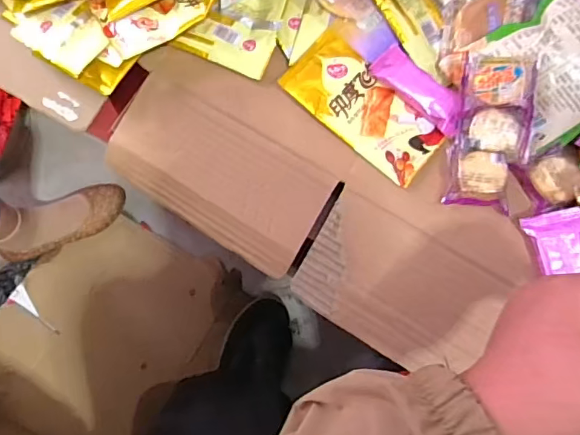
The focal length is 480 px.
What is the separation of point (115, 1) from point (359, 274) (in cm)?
35.7

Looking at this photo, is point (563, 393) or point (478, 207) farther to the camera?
point (478, 207)

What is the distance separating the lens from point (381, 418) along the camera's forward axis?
1.024 feet

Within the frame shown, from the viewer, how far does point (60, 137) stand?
88.3 centimetres

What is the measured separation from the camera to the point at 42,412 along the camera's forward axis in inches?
31.86

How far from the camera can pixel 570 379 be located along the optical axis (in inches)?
11.19

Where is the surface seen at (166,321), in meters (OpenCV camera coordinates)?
(-0.224, 0.181, 0.860)

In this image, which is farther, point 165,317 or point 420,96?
point 165,317

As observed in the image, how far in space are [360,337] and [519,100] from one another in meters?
0.25

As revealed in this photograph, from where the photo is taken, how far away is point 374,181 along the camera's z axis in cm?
45.3

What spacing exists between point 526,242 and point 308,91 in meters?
0.23

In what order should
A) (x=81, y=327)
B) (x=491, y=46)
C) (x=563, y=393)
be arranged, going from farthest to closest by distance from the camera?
(x=81, y=327) → (x=491, y=46) → (x=563, y=393)

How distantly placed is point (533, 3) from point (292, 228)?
1.008 feet

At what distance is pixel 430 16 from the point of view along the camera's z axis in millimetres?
480

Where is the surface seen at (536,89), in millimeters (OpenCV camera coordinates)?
(212, -115, 444)

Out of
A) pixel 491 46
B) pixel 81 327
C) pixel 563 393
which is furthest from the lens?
pixel 81 327

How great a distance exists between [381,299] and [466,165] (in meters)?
0.14

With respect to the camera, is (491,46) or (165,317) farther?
(165,317)

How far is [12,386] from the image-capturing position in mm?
809

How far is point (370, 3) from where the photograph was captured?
1.534 ft

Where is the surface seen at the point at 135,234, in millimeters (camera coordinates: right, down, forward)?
(-292, 29, 878)

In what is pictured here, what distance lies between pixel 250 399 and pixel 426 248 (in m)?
0.20

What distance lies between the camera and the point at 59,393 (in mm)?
823
